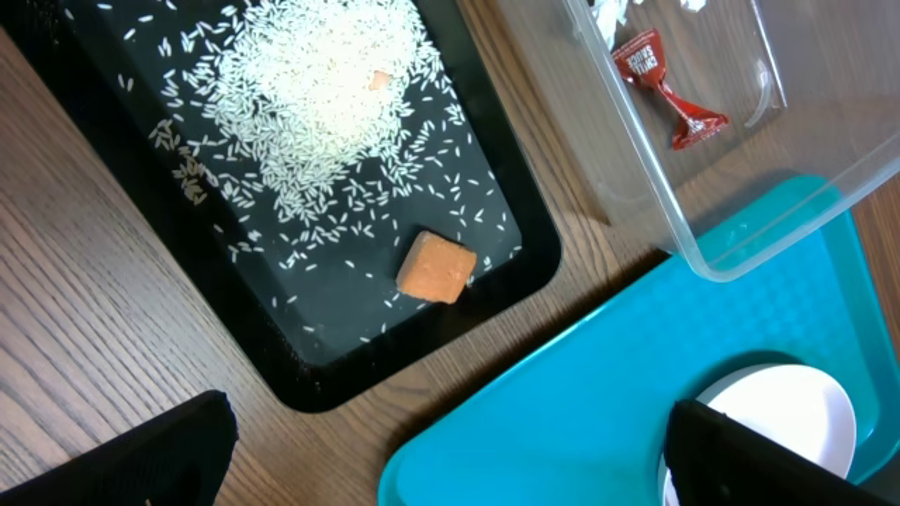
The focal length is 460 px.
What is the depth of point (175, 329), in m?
0.273
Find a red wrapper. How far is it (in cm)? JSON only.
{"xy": [639, 58], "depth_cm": 27.8}
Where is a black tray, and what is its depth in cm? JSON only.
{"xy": [326, 343], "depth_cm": 29.2}
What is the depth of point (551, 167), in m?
0.302
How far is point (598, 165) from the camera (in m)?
0.282
